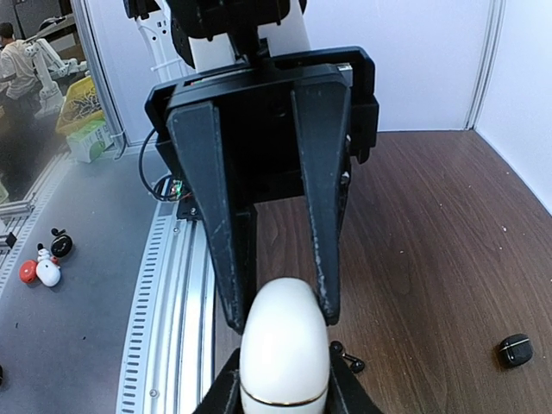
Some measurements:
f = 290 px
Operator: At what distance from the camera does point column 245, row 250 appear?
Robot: The camera is separated from point column 245, row 250 by 10.2 cm.
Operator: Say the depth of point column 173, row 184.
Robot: From where the picture was taken, point column 173, row 184 is about 57.7 cm away.
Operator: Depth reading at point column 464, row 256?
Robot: Point column 464, row 256 has a depth from the camera of 41.1 cm.
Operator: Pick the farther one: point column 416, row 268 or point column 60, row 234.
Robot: Between point column 416, row 268 and point column 60, row 234, the one lying at greater depth is point column 60, row 234.
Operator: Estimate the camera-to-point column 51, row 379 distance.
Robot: The camera is separated from point column 51, row 379 by 27.8 cm.
